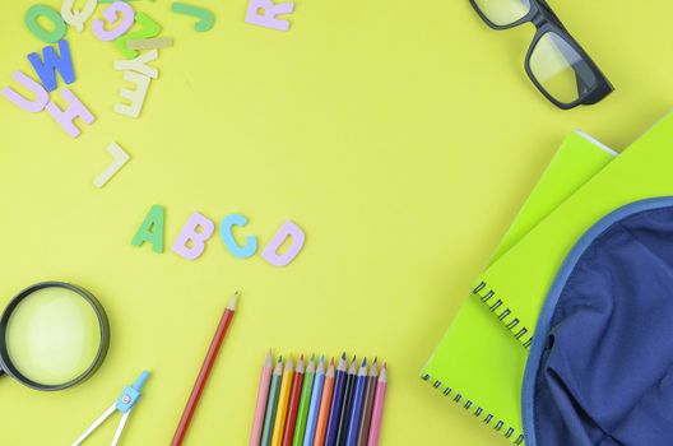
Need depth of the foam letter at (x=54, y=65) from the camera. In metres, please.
The camera is 0.695 metres from the foam letter at (x=54, y=65).
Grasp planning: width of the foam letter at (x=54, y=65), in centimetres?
I'd estimate 2.7 centimetres.
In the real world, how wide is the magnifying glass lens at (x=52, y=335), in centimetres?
Maybe 6.0 centimetres.
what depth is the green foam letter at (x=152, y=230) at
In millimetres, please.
Close to 679 millimetres.
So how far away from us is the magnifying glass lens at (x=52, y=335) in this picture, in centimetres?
Maybe 65.8 centimetres.
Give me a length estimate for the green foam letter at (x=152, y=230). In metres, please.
0.028 metres, roughly.
